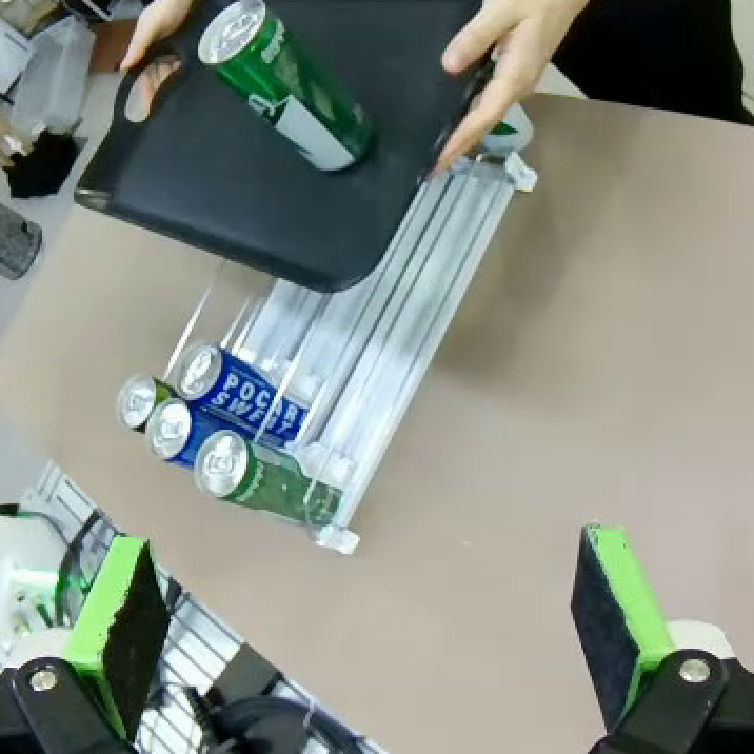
Set the gripper width for the green can at (249, 47): how wide is it? Answer in a sentence.
=> The real width of the green can at (249, 47) is roughly 4.8 cm.
depth from camera for the dark can at (211, 378)
Answer in a sentence.
=> From the viewpoint of this photo, the dark can at (211, 378) is 60.3 cm away.
I'd like the distance from the camera to the rack at (348, 352). Answer in a sentence.
=> Measured from the camera, the rack at (348, 352) is 71.6 cm away.
